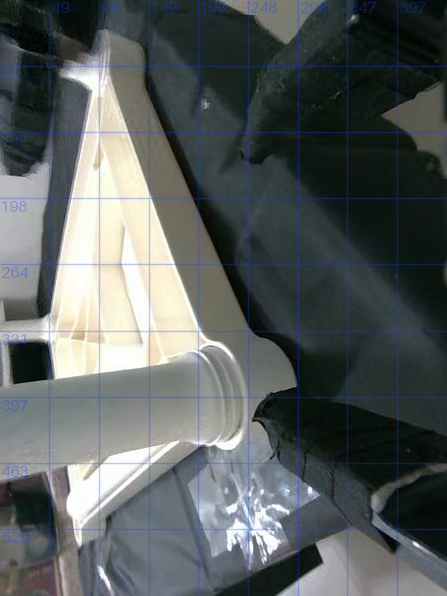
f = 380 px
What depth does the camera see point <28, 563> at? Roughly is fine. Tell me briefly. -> From the viewpoint of this photo, point <28, 563> is 0.95m away.
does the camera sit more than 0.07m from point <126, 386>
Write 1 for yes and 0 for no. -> 1
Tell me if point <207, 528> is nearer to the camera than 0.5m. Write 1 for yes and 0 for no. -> 1
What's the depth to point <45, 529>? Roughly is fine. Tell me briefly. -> Along the camera's viewing axis, point <45, 529> is 1.00m out.
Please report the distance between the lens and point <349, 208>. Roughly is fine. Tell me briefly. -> Point <349, 208> has a depth from the camera of 0.19m.
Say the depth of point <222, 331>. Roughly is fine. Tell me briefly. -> Along the camera's viewing axis, point <222, 331> is 0.22m out.
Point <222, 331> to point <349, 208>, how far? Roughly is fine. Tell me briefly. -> Taking depth into account, point <222, 331> and point <349, 208> are 0.10m apart.
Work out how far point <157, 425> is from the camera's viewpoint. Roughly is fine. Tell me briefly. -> The photo places point <157, 425> at a depth of 0.17m.
